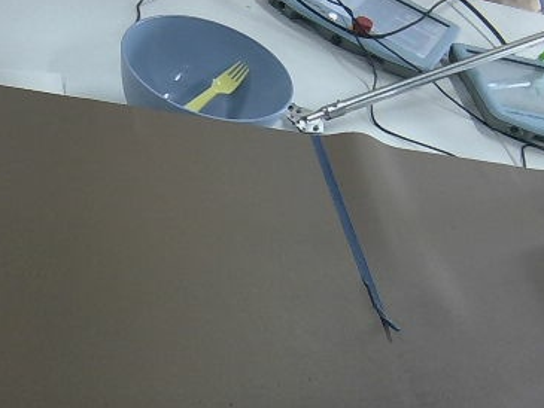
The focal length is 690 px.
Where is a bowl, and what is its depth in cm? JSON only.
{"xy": [173, 54], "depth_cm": 80.5}
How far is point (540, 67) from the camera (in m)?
1.20
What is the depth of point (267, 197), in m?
0.63
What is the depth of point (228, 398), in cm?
47.1
